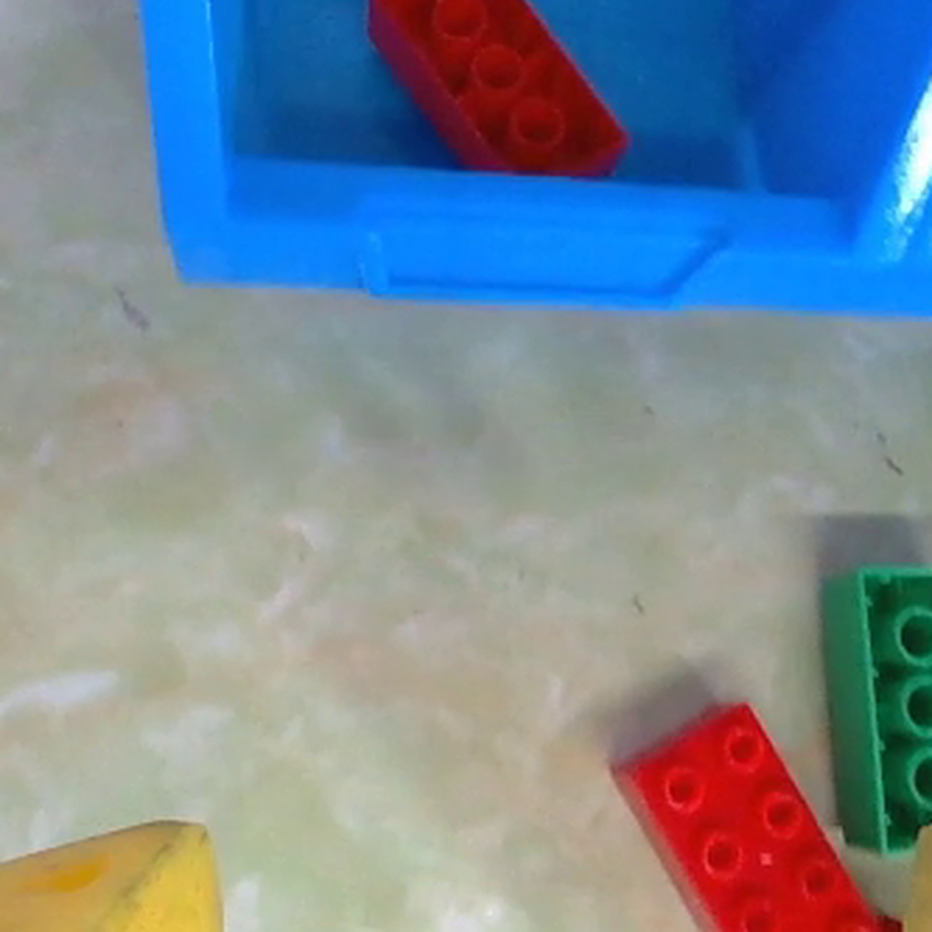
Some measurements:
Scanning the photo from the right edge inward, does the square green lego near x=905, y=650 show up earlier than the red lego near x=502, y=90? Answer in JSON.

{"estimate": "yes"}

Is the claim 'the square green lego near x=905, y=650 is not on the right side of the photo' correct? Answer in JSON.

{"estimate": "no"}

